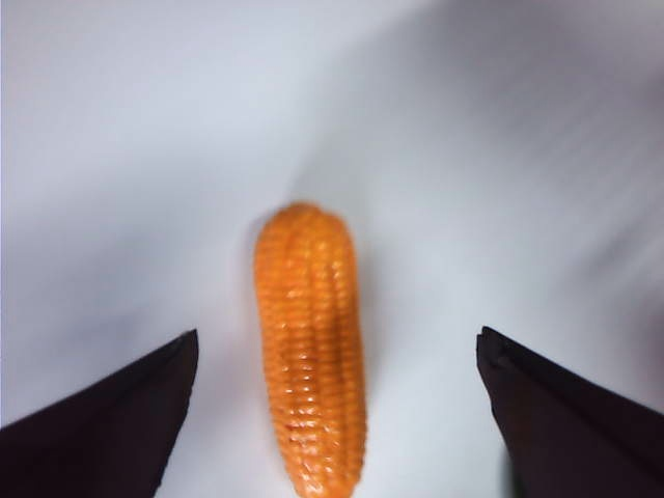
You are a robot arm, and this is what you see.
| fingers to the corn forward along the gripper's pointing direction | 2.2 inches |
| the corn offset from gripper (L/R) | 0.5 inches to the left |
